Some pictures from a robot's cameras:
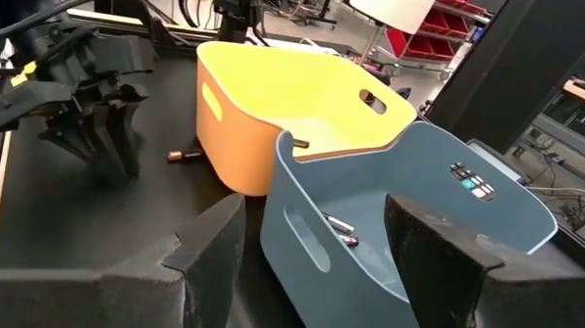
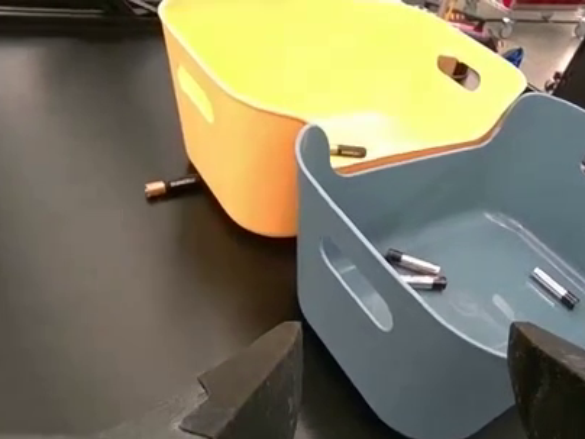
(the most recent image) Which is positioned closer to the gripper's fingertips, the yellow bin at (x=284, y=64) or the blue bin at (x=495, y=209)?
the blue bin
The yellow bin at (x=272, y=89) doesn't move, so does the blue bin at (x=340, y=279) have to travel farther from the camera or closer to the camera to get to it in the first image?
farther
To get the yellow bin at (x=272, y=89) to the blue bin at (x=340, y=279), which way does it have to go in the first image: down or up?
down
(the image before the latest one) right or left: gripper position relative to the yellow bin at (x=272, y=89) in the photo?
right
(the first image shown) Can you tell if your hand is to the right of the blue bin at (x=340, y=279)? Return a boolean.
false
